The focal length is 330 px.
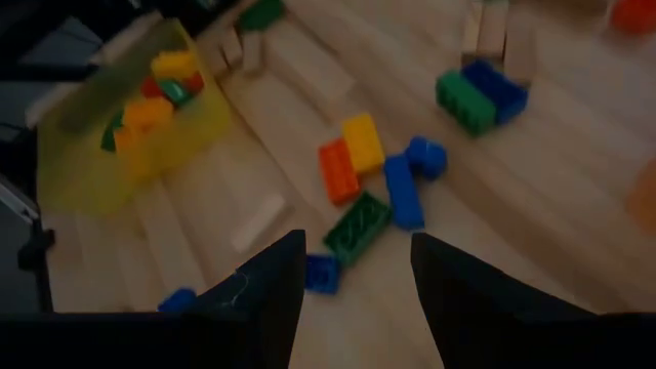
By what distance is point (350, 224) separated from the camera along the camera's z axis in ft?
0.989

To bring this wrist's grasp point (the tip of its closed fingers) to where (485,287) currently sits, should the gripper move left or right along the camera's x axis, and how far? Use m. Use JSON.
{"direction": "right", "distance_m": 0.021}

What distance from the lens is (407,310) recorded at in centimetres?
27.7

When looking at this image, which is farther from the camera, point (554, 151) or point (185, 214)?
point (185, 214)

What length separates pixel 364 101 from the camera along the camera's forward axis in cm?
38.1

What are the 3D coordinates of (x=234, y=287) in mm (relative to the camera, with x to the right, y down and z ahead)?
(-20, 21, 67)

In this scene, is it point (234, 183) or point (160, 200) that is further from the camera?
point (160, 200)

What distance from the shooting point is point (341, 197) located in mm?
322

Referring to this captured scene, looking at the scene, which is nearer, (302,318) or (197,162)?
(302,318)

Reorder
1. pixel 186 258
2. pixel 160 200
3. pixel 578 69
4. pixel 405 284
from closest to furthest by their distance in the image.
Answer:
pixel 405 284 < pixel 578 69 < pixel 186 258 < pixel 160 200

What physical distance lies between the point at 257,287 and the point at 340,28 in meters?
0.443

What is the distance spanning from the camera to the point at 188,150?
43.0 cm

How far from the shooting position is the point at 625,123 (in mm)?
280

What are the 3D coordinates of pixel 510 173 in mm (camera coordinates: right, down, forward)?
(160, -11, 295)

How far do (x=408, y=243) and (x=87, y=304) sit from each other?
0.386 m

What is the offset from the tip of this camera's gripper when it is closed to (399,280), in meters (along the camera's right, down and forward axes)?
(0.049, 0.063, 0.180)

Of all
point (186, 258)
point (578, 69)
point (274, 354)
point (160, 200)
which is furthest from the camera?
point (160, 200)

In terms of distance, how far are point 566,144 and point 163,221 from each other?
0.437 meters

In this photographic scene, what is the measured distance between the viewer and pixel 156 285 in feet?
1.222

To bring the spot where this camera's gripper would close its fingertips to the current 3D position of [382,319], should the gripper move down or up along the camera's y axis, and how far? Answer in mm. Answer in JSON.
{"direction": "down", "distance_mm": 94}

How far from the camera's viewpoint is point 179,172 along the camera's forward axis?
1.424ft

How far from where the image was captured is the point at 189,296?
0.337 meters

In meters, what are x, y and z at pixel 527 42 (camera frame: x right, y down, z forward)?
(0.195, -0.143, 0.327)

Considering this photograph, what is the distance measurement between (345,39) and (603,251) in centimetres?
35.6

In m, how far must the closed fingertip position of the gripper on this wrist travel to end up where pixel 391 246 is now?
0.203

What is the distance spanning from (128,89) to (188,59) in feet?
0.469

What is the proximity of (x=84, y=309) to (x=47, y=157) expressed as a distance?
0.699ft
